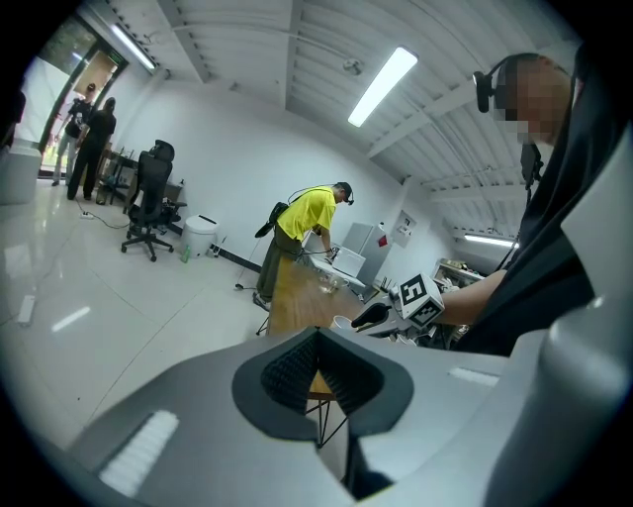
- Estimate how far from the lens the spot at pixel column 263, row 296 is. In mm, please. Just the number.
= 1601
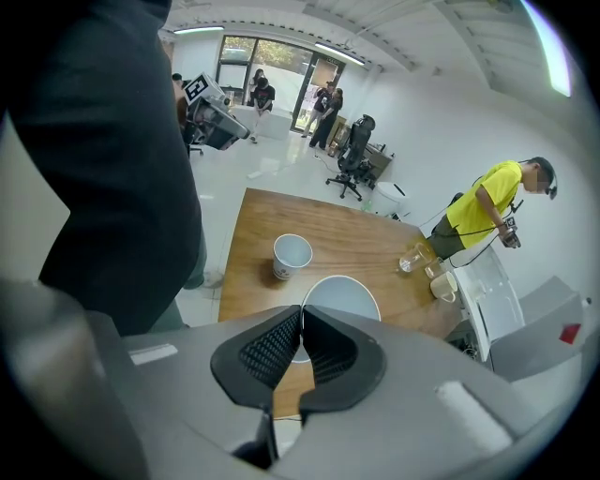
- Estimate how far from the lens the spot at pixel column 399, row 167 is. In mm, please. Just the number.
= 2196
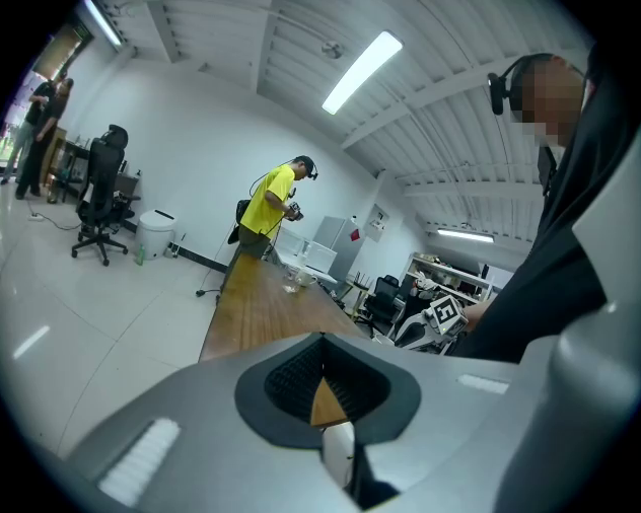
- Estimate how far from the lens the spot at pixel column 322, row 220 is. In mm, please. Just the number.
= 2523
